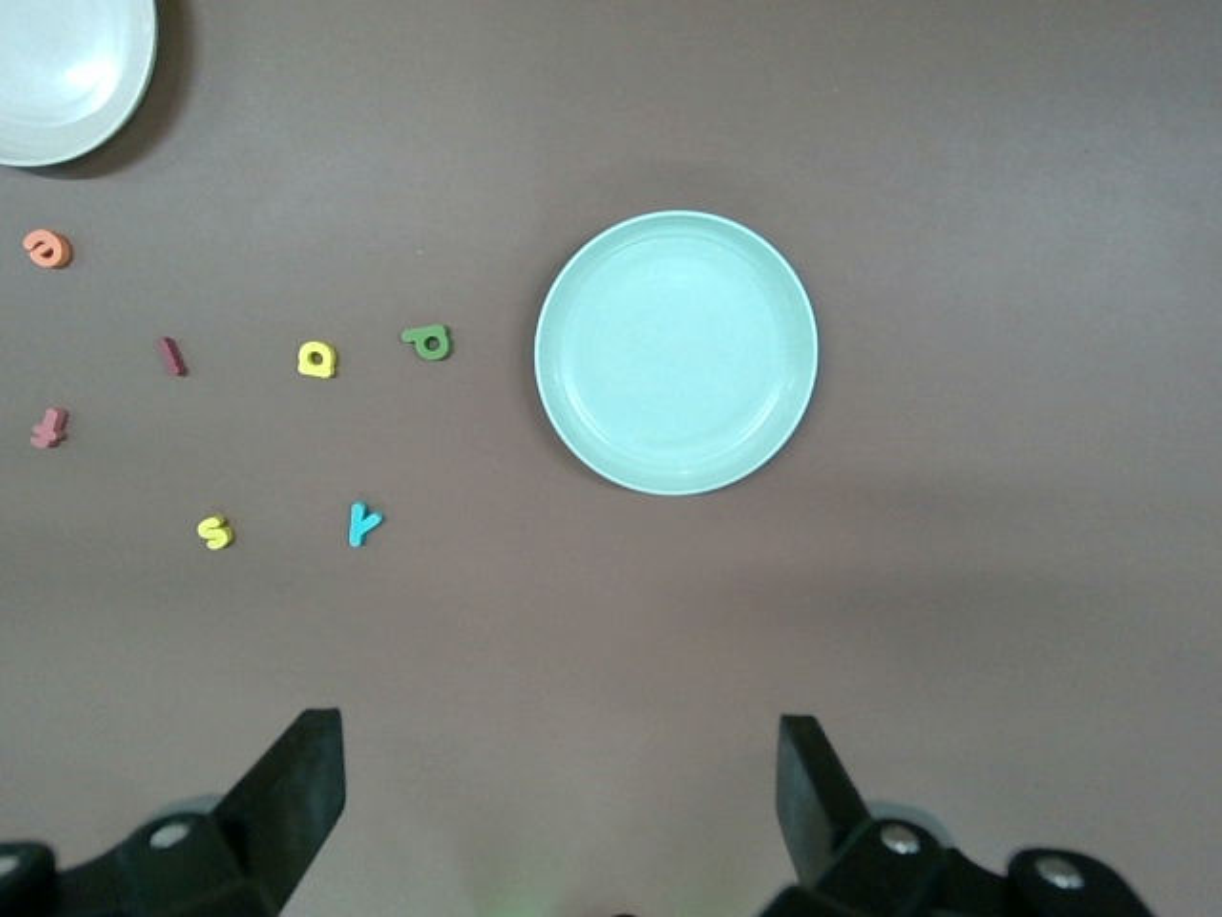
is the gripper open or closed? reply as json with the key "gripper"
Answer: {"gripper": "open"}
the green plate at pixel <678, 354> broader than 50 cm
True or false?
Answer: False
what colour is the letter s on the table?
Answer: yellow
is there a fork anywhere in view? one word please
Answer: no
